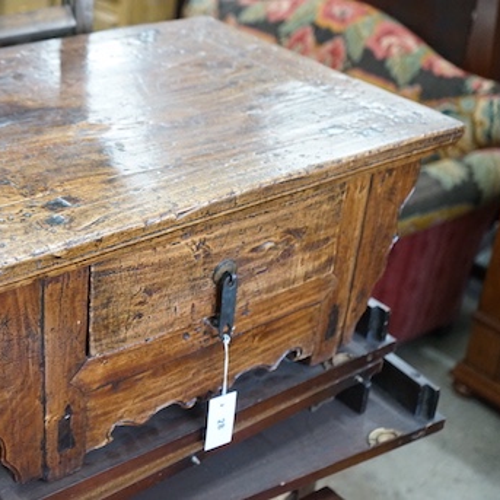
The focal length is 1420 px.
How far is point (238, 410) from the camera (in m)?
1.603
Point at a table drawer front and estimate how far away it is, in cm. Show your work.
Location: (194, 258)
Edge pixels: (89, 319), (340, 217)
Size in pixels = sqrt((340 - 89)**2 + (319 - 217)**2) = 271 px
Actual size ~ 28.2 cm
Depth = focal length * actual size / size in pixels = 1420 * 28.2 / 271 = 147.8 cm
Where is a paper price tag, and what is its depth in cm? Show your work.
Location: (220, 420)
Edge pixels: (207, 451), (228, 392)
Size in pixels = sqrt((228 - 207)**2 + (451 - 392)**2) = 63 px
Actual size ~ 6.8 cm
Depth = focal length * actual size / size in pixels = 1420 * 6.8 / 63 = 153.3 cm
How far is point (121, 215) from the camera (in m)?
1.378
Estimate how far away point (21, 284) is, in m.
1.322
